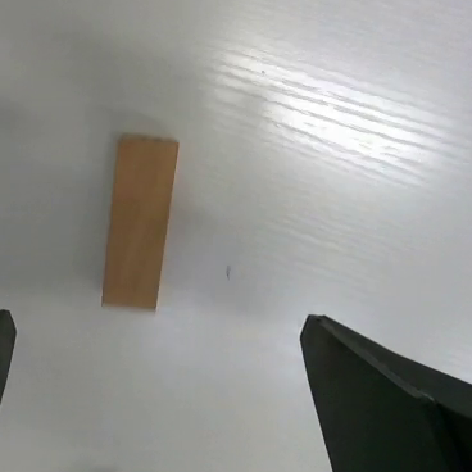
> If only the left half of the picture were blacked out, would the tan bar be mostly blacked out too? Format: JSON
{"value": "yes"}
> Sorting detections by x ascending, would the tan bar come after or before an object sitting exactly at the image centre? Format: JSON
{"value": "before"}
